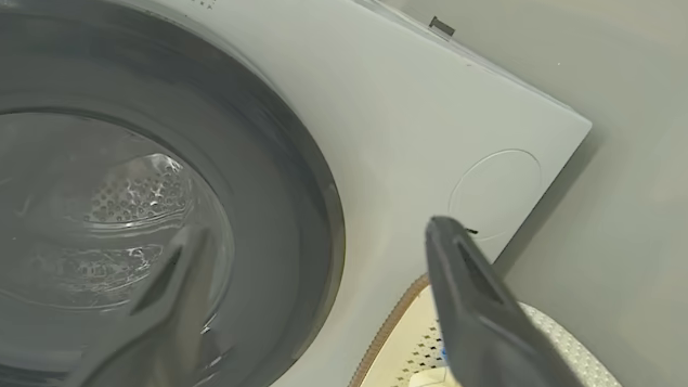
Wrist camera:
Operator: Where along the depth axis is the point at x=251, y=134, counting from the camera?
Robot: 39 cm
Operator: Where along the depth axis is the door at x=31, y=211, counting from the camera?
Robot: 47 cm
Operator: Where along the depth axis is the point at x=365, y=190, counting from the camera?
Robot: 50 cm
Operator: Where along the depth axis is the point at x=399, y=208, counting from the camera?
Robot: 53 cm
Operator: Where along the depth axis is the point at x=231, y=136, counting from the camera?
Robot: 39 cm
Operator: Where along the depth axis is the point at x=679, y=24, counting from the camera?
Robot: 53 cm
